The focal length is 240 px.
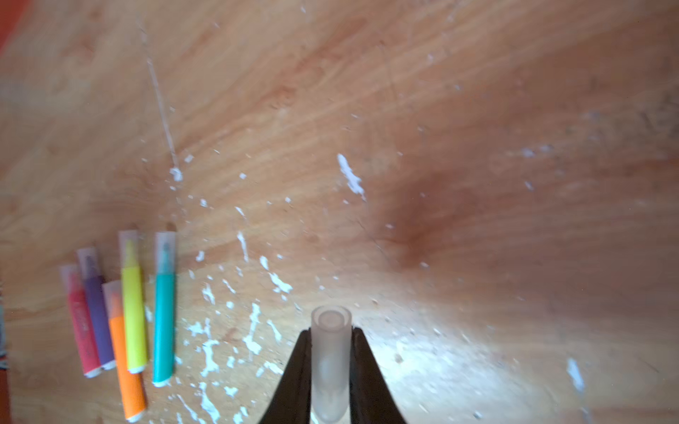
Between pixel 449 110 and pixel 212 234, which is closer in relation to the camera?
pixel 449 110

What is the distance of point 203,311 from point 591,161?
0.906ft

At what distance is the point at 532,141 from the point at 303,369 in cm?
13.6

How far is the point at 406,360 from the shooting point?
138 millimetres

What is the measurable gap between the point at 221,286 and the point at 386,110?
0.601 ft

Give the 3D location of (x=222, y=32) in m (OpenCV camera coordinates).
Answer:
(-0.093, -0.138, 0.202)

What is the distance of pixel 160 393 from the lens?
0.242 metres

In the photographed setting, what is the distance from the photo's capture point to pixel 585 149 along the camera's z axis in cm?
10.6

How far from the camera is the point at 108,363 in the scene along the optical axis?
0.266 m

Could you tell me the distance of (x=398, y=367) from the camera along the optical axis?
0.140m

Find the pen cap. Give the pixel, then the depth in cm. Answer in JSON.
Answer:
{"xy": [330, 352], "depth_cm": 9.0}

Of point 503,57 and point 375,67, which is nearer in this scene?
point 503,57

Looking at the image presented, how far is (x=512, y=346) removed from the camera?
0.117m

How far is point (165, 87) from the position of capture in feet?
0.776

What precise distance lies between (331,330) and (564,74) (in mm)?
148

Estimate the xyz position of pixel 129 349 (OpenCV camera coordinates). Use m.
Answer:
(-0.208, 0.136, 0.243)

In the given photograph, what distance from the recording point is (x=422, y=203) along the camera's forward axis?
135mm

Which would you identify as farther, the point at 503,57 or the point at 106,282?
the point at 106,282
